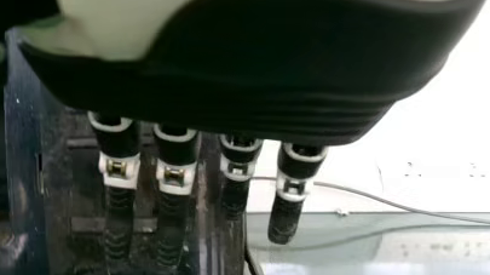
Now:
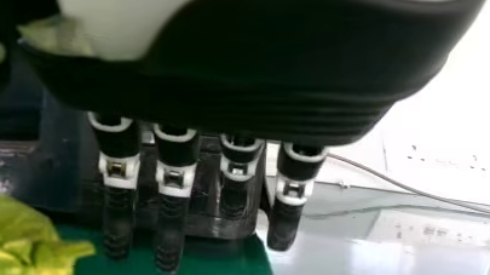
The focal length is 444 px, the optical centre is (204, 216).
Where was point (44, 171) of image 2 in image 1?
[19, 264]
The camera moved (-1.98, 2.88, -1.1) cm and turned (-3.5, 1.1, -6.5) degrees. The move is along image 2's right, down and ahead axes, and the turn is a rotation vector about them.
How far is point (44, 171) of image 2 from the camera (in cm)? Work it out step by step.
In image 1: (19, 264)
Lens distortion: too large to triangulate
Estimated depth ≈ 26.8 cm
